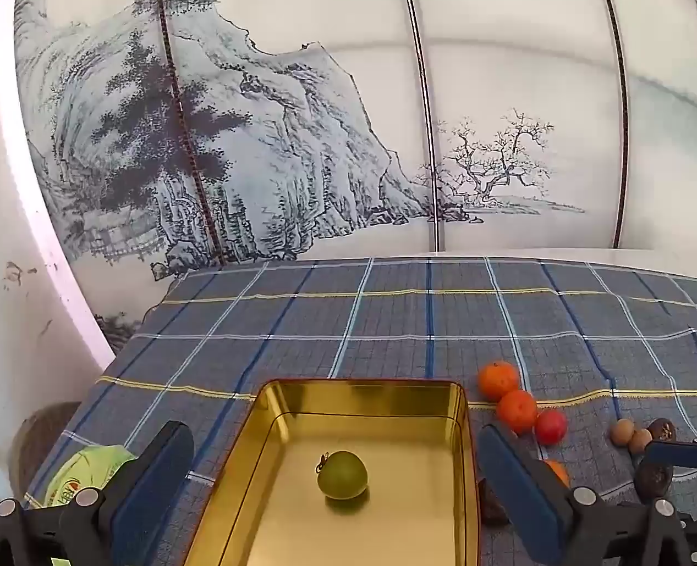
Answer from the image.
Where along the depth axis is the point at [464, 370], counting from the camera? A rough figure will do. The camera is 333 mm from the point at [464, 370].
dist the point at [305, 153] to the point at [459, 126]? A rough figure will do. 318 mm or so.
Is it the case that the point at [459, 126] is closer to the camera than the point at [418, 329]? Answer yes or no. No.
does the point at [136, 324] sit further than 1600 mm away from the lens
Answer yes or no. No.
